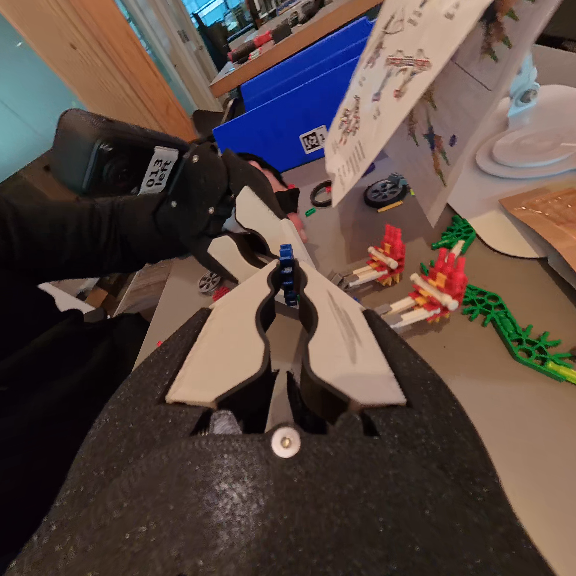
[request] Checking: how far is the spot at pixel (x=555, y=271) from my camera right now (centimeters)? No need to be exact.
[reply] about 17cm
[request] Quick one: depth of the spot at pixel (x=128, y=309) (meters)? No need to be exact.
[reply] about 0.63m
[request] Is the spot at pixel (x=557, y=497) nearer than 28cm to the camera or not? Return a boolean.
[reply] true
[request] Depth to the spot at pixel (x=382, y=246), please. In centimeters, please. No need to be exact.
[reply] about 20cm
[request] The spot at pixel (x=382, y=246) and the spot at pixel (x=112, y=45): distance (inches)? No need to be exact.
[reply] about 32in
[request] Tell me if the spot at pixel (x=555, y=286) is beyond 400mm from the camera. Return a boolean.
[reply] false
